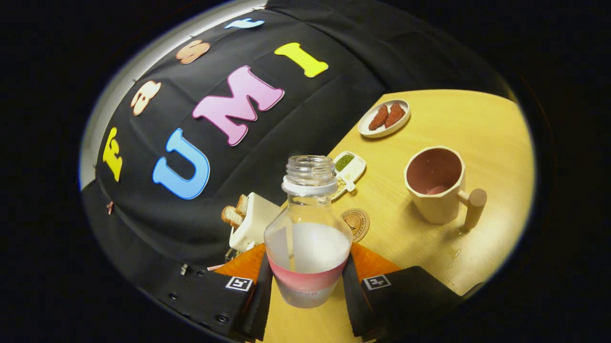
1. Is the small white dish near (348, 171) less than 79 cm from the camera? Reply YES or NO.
YES
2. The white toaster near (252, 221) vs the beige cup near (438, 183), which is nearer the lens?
the beige cup
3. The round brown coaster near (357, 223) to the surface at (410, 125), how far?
about 36.8 cm
